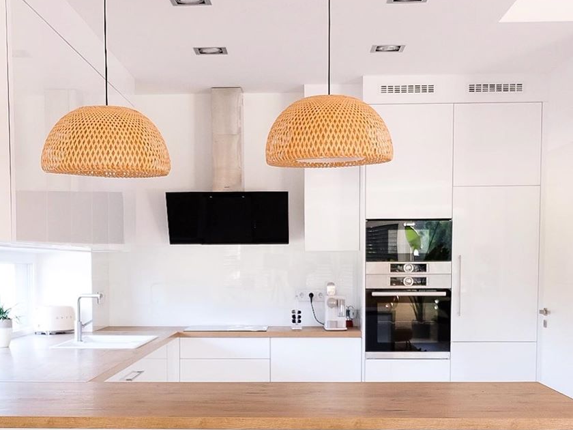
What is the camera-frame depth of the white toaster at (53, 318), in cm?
468.8
